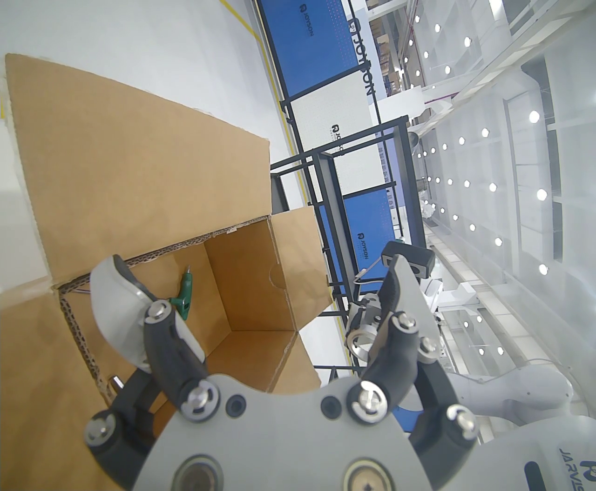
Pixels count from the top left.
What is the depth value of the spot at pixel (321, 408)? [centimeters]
6.1 centimeters.
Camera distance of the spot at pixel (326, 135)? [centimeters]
281.8 centimeters.
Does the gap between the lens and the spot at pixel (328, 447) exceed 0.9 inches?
Yes.
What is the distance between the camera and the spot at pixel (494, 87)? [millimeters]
3932 millimeters.
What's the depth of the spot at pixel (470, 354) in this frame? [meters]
4.546 meters.
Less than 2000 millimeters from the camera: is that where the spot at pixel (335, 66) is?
No.
